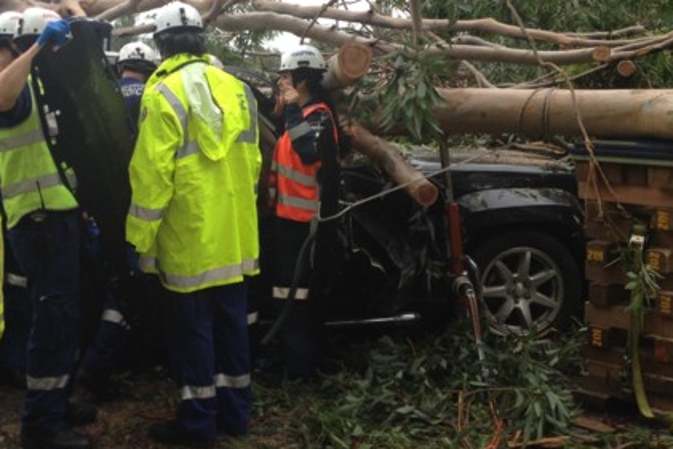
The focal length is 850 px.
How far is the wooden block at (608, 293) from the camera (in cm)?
439.5
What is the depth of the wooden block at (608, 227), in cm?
435.9
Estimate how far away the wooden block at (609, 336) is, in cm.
439.1
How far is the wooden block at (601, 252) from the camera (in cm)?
438.7
